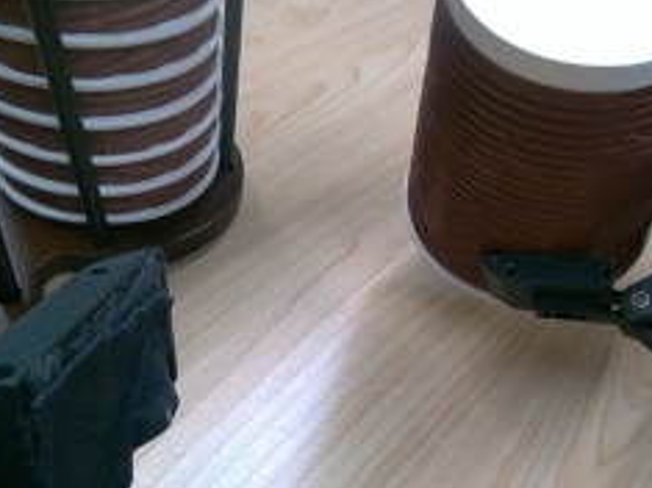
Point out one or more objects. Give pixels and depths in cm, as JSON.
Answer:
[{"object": "cup", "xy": [575, 115], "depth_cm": 13.9}]

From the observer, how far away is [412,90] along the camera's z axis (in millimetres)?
367

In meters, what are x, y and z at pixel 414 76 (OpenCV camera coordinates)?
(0.057, -0.106, 0.381)

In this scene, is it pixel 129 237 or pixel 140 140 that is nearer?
pixel 140 140

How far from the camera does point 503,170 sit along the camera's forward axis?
0.16 meters

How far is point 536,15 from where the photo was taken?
0.445ft

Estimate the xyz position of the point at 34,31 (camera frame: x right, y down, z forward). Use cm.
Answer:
(-7.5, -5.5, 16.4)

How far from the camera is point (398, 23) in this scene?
0.43m

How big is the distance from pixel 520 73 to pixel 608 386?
14.8cm

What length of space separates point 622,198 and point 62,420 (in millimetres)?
147

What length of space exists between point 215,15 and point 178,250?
0.289 feet

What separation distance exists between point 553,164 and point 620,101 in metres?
0.02

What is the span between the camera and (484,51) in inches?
5.52

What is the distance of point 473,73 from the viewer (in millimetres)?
147

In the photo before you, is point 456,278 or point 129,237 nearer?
point 456,278

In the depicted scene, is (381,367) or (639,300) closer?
(639,300)

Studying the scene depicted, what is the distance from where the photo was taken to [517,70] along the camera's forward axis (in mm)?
137

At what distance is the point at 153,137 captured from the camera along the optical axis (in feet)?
0.69
